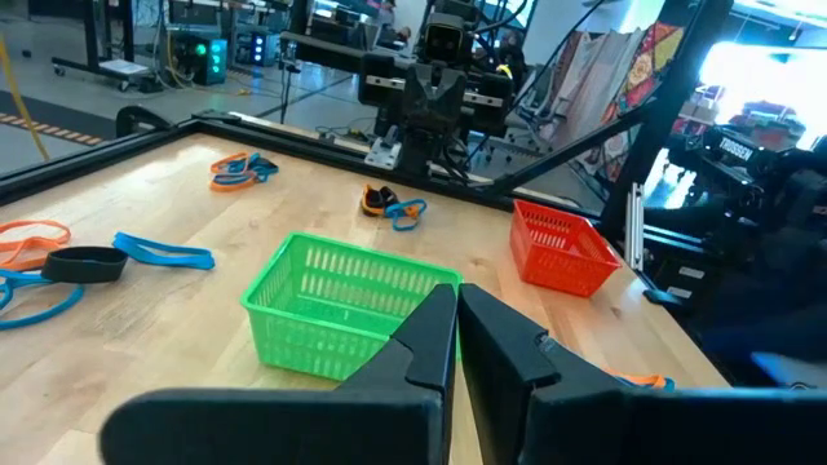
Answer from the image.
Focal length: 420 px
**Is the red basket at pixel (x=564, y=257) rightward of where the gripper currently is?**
Yes

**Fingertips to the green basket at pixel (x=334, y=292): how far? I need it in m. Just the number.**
0.273

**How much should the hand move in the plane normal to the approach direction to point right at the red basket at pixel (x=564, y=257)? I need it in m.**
right: 0.157 and down: 0.131

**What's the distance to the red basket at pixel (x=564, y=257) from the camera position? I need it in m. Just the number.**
0.479

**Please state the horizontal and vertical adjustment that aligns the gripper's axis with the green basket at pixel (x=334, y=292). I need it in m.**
left: 0.084 and down: 0.117

